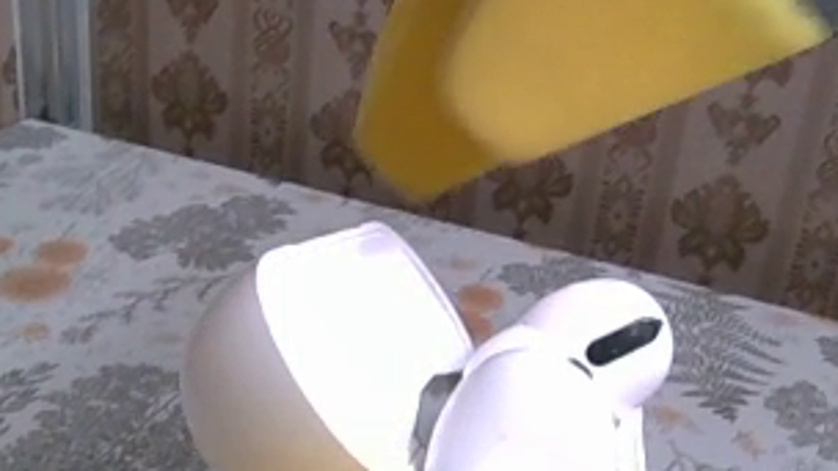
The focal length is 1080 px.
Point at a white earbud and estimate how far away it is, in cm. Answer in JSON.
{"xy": [519, 458], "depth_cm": 8.4}
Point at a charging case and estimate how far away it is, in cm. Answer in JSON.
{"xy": [318, 348], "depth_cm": 8.3}
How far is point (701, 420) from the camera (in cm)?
56.1
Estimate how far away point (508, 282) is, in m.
0.677
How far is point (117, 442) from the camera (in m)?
0.482
